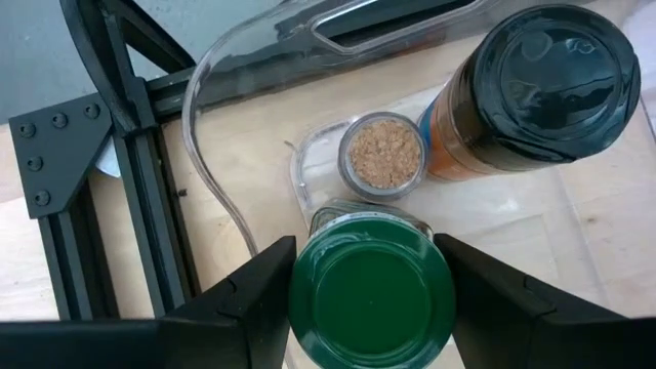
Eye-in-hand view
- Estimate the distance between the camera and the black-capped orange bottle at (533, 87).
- 3.3 inches
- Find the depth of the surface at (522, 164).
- 3.7 inches
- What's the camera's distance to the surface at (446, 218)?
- 7.5 inches
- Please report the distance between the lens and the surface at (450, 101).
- 4.3 inches
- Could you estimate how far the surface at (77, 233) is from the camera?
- 7.3 inches
